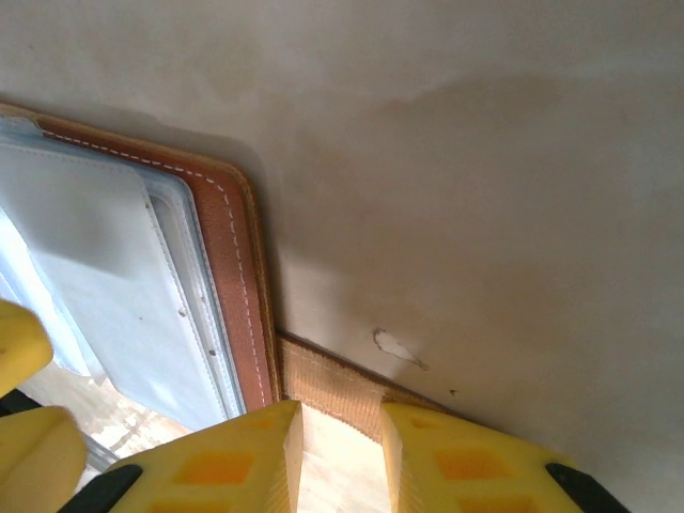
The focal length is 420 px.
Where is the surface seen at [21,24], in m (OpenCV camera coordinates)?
(-0.063, -0.046, 0.082)

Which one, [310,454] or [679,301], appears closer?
[679,301]

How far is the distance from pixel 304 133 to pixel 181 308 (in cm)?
5.2

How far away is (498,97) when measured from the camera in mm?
48

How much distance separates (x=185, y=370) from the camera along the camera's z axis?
0.112m

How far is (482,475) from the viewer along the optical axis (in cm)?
6.8

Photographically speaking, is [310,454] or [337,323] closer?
[337,323]

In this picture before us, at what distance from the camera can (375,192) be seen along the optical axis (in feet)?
0.206

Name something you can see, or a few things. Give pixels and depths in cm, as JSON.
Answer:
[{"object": "tan strap", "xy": [326, 379], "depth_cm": 9.6}]

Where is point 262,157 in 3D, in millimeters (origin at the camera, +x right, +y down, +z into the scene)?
(-13, -17, 70)

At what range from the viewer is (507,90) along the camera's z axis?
0.047m

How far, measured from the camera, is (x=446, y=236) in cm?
6.1

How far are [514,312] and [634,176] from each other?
2.5 centimetres

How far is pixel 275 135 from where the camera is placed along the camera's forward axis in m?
0.066

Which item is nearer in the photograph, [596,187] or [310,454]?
[596,187]

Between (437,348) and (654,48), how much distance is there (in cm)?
5.2

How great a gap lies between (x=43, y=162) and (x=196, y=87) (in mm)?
43

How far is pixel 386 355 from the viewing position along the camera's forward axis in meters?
0.083
